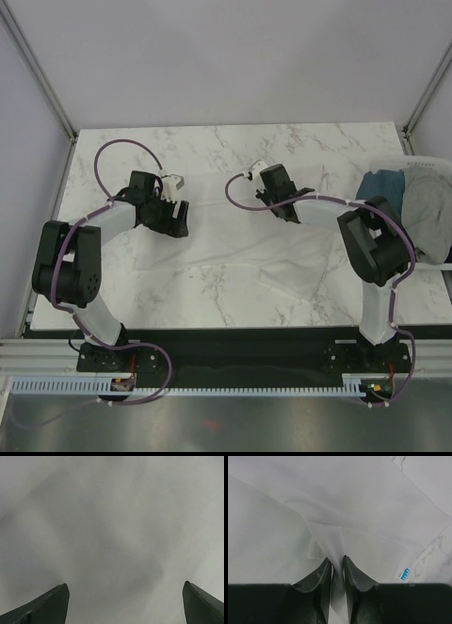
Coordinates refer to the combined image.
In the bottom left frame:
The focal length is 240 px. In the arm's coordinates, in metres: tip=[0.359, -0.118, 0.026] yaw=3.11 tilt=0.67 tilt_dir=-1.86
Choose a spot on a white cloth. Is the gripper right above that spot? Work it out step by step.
White cloth: pixel (129, 504)
Where the gripper would land: (120, 581)
Gap right in the image ≈ 0.006 m
Gap up in the image ≈ 0.051 m
Image right, in the arm's axes = (cos(yaw), sin(yaw)) = (cos(3.11), sin(3.11)) = (-1.000, 0.032)
Image up, in the arm's axes = (-sin(yaw), cos(yaw)) = (-0.032, -1.000)
Move = gap right · image right + gap up · image up = 0.006 · (-1.000, 0.032) + 0.051 · (-0.032, -1.000) = (-0.008, -0.051) m
New position = tip + move = (0.359, -0.118) + (-0.008, -0.051) = (0.351, -0.169) m
Distance to move = √((-0.008)² + (-0.051)²) = 0.052 m
Lined up (within 0.02 m)? 0.052 ≥ 0.02, so no
